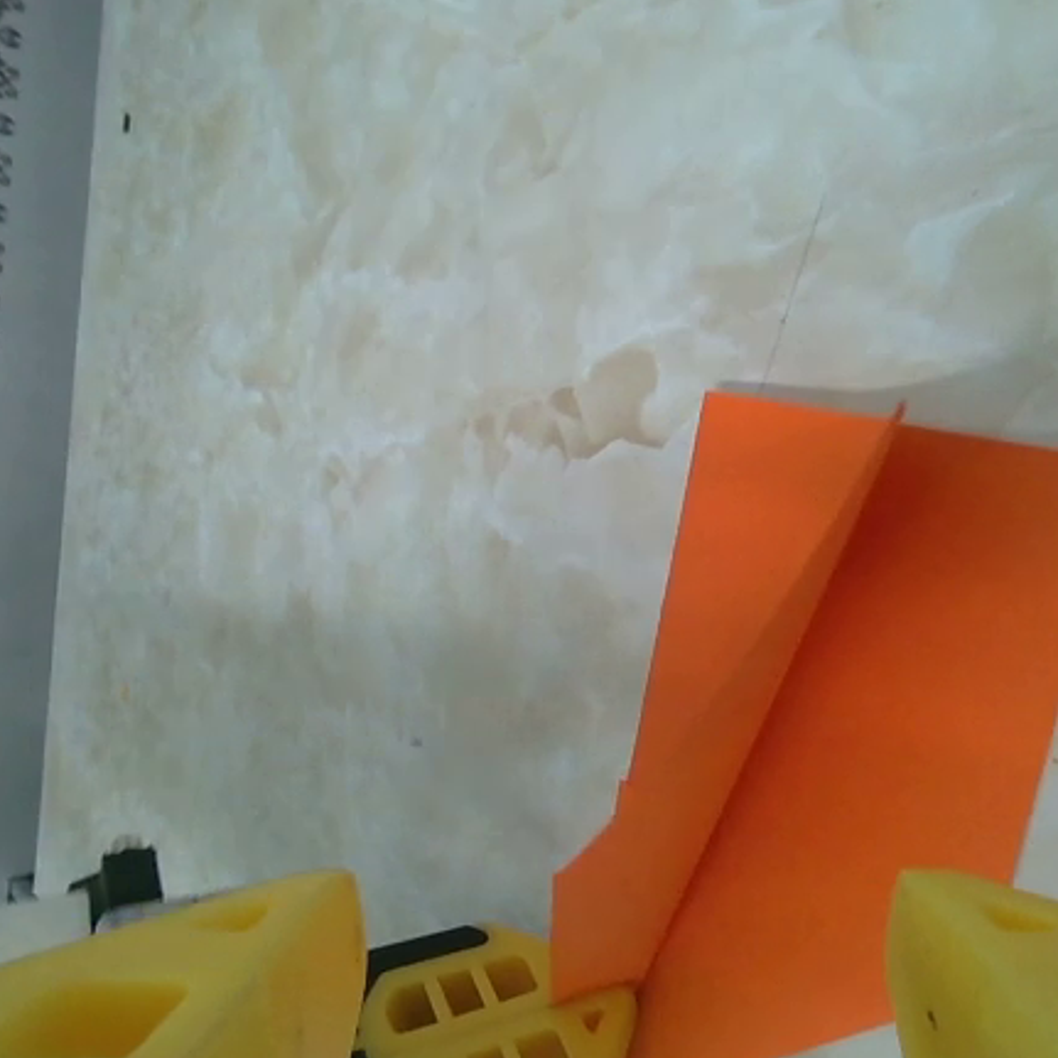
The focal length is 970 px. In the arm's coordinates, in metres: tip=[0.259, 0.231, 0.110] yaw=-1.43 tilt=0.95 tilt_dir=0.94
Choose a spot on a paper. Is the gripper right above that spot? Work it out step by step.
Paper: at (892, 691)
Where the gripper would land: (1052, 818)
Error right in the image ~ -0.029 m
Error up in the image ~ 0.022 m
Image right, in the arm's axes = (cos(yaw), sin(yaw)) = (cos(-1.43), sin(-1.43)) = (0.140, -0.990)
Image up, in the arm's axes = (-sin(yaw), cos(yaw)) = (0.990, 0.140)
Move = error right * image right + error up * image up = -0.029 * (0.140, -0.990) + 0.022 * (0.990, 0.140) = (0.018, 0.032) m
Goal = tip + move = (0.259, 0.231) + (0.018, 0.032) = (0.277, 0.263) m
Distance to move = sqrt(0.018**2 + 0.032**2) = 0.037 m
Lined up (within 0.02 m)? 0.037 >= 0.02, so no
